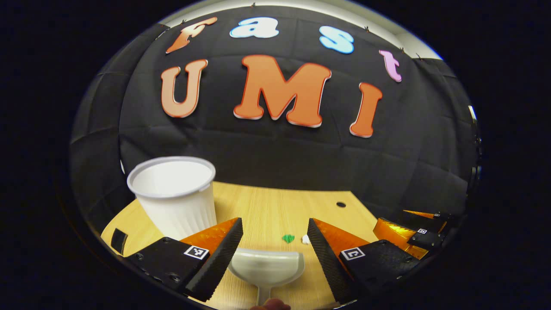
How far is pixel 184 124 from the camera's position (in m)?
0.510

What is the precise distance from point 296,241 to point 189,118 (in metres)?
0.660

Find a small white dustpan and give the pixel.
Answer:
[266, 268]

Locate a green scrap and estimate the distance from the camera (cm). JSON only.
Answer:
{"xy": [287, 237], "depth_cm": 32.6}

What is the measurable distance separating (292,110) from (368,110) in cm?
36.3

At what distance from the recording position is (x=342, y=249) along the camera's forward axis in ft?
0.228

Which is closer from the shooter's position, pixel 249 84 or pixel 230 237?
pixel 230 237

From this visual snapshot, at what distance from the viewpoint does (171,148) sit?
1.835 ft

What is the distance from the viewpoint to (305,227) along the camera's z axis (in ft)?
1.232

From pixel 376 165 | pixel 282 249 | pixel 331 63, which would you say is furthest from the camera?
pixel 376 165

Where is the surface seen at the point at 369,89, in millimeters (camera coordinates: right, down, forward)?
(437, -352, 445)

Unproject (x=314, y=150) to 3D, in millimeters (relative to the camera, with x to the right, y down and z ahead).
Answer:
(171, -29, 567)

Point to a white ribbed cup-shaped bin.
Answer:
(174,193)

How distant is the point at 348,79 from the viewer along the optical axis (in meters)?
0.437

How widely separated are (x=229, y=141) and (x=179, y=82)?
410mm

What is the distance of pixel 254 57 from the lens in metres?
0.397

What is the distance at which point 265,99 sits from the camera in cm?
47.3

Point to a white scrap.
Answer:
(305, 239)

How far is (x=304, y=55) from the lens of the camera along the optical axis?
39.6 cm

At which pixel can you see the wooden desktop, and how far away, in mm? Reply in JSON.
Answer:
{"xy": [267, 207], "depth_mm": 477}

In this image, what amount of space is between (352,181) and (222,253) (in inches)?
28.70
